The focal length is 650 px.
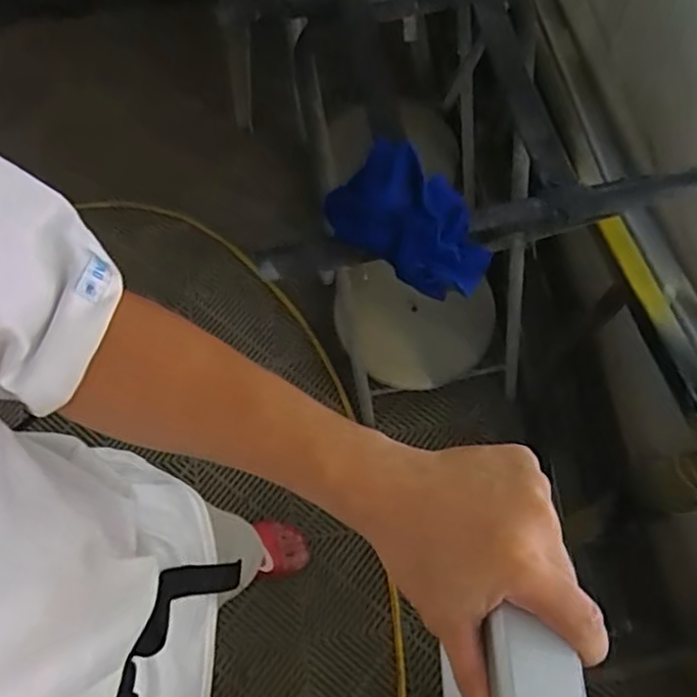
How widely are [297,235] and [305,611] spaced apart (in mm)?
1134

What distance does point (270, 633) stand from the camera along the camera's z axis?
127.7 cm

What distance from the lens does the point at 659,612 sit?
115.5cm

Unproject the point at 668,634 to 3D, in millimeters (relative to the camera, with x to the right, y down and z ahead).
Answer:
(561, 500, 1138)

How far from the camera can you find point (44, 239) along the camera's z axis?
36.0cm

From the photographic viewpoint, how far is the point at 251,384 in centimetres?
37.4

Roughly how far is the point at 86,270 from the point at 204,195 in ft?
6.149

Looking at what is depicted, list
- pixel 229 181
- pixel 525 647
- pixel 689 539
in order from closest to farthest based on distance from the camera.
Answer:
pixel 525 647 < pixel 689 539 < pixel 229 181

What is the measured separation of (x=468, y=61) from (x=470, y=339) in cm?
59.0

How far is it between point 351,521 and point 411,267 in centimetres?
36.5

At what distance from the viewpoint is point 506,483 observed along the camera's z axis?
0.317 meters

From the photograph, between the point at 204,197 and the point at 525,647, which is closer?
the point at 525,647

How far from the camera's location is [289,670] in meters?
1.256

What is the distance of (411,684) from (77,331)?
3.587 ft

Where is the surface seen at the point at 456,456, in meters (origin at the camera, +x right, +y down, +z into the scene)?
(0.057, 0.057, 0.342)

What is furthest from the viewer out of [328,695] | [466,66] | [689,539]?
[466,66]

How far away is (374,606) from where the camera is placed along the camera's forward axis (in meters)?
1.272

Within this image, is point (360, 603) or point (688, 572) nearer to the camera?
point (688, 572)

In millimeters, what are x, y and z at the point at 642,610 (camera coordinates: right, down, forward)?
(532, 474, 1177)

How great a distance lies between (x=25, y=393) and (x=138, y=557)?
13.7 cm

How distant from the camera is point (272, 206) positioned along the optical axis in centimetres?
201.9

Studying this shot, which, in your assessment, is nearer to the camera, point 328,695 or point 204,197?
point 328,695

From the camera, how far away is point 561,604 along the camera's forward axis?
286 mm
